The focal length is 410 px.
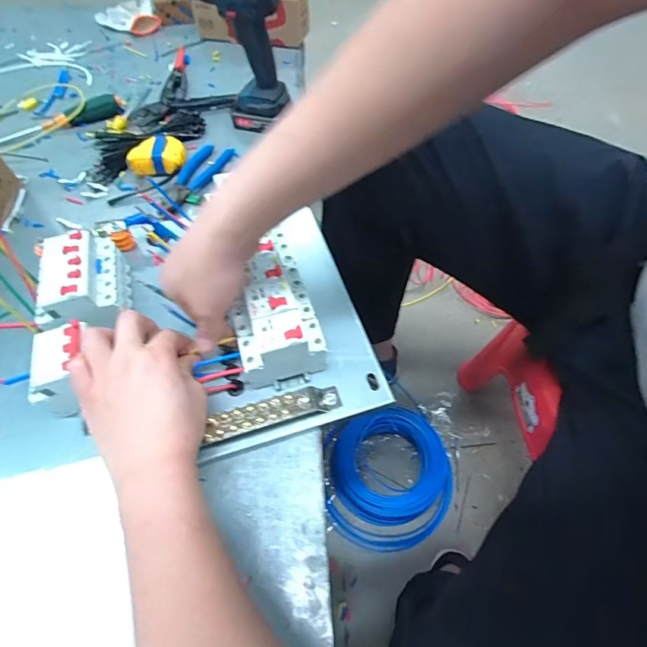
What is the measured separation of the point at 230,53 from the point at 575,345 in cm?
85.1

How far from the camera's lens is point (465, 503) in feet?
2.52

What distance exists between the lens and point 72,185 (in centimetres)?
62.8

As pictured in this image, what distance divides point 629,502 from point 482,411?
55.9 centimetres

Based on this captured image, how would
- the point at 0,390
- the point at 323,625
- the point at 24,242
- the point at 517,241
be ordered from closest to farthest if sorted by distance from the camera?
the point at 323,625, the point at 0,390, the point at 517,241, the point at 24,242

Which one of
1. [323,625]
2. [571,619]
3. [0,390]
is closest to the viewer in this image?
[571,619]

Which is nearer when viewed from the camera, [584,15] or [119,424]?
[584,15]

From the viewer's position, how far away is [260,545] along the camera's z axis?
34.8 centimetres

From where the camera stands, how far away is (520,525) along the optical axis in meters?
0.34

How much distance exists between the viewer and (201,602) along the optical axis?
22.3 cm

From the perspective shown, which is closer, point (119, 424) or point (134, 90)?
point (119, 424)

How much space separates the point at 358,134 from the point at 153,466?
10.64 inches

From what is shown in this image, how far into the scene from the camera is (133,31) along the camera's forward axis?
95.4 centimetres

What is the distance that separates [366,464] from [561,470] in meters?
0.48

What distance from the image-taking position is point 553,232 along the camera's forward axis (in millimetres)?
462

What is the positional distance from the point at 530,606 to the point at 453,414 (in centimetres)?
59.0

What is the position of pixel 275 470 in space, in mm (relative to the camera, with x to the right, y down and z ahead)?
(-45, 137, 383)

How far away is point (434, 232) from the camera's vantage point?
52.6cm

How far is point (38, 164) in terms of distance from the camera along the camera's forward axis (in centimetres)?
66.6

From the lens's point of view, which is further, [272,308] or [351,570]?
[351,570]

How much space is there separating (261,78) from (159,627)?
0.69 m

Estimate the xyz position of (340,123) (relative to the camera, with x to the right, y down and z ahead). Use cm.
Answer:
(1.1, -13.2, 27.0)

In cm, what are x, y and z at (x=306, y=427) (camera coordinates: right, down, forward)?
(-1.6, 10.0, 39.3)
